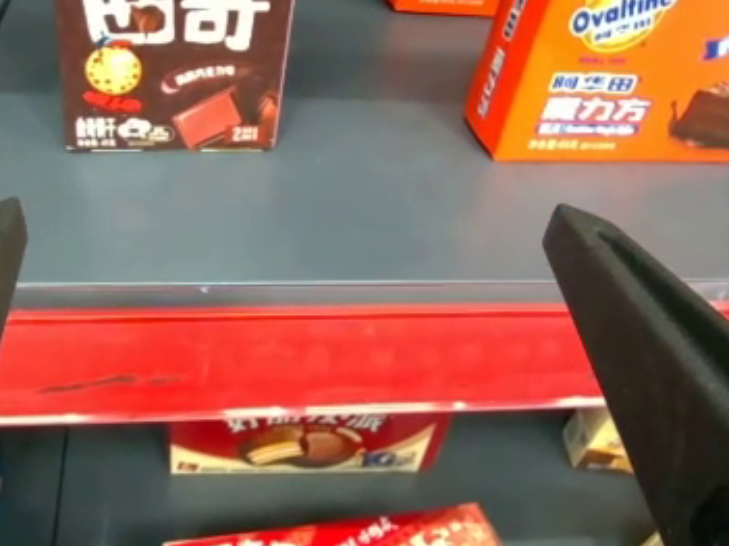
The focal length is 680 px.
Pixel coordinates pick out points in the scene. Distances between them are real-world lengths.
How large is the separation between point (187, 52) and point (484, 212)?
0.465ft

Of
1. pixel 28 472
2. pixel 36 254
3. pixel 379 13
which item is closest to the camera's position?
pixel 36 254

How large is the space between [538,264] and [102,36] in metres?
0.195

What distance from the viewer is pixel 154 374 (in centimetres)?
23.1

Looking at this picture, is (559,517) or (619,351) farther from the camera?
(559,517)

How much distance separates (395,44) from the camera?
41.8cm

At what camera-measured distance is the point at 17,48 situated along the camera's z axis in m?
0.337

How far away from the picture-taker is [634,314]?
10.6cm

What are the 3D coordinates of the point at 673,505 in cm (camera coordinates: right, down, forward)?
(3.9, 3.0, 9.6)

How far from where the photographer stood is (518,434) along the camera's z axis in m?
0.756

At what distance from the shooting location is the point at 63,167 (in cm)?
26.7

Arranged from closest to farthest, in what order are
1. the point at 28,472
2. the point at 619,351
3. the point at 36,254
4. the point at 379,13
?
1. the point at 619,351
2. the point at 36,254
3. the point at 379,13
4. the point at 28,472

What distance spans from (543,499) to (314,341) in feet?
1.779

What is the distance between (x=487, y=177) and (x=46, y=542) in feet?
1.649

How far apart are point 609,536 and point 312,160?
22.02 inches

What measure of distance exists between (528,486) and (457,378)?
500mm

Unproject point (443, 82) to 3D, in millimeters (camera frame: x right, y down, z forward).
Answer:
(43, -107, 387)

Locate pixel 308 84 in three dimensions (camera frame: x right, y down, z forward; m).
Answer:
(-0.031, -0.102, 0.361)

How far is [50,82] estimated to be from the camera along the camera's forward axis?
0.317m

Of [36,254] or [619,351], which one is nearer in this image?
[619,351]

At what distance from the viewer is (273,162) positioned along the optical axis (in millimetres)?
298

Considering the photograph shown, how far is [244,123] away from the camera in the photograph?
0.294 meters

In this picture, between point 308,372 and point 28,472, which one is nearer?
point 308,372
